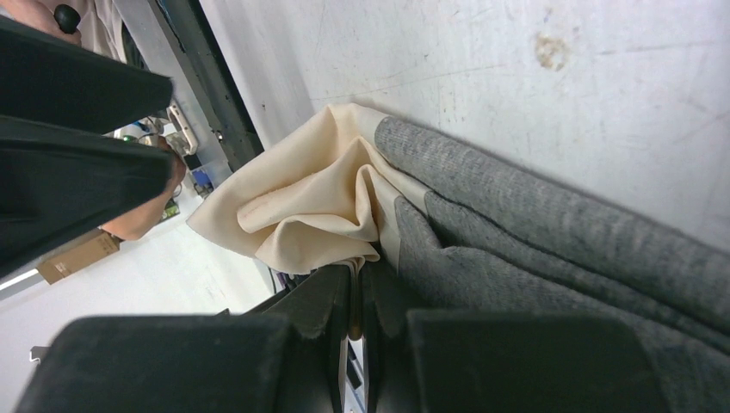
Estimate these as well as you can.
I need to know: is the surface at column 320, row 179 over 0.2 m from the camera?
No.
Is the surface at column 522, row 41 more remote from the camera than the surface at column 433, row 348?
Yes.
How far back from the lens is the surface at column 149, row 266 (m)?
About 2.141 m.
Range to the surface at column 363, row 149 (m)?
About 0.105 m.
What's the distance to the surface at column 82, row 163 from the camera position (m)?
About 0.097 m.
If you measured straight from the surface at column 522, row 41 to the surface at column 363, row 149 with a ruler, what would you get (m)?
About 0.056 m.
